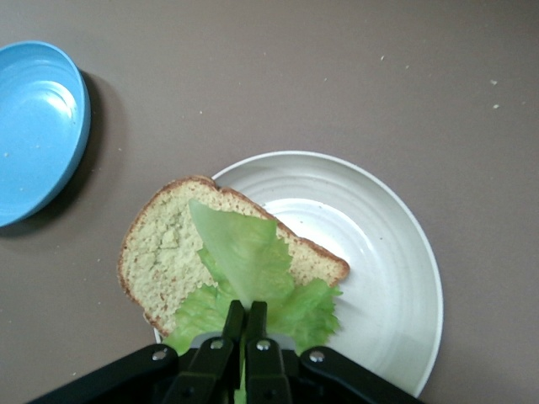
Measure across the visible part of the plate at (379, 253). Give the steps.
Real size ≈ 16.8 cm
Edge pixels: (282, 151), (431, 369)
Size in pixels = √((431 − 282)² + (369 − 151)²) = 264 px
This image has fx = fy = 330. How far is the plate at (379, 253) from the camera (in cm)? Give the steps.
Depth = focal length × real size / size in pixels = 330 × 16.8 / 264 = 21.0 cm
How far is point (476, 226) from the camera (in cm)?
22.0
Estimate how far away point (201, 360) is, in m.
0.109
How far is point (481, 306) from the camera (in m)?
0.209
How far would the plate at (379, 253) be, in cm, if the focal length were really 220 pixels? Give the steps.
Depth = focal length × real size / size in pixels = 220 × 16.8 / 264 = 14.0 cm
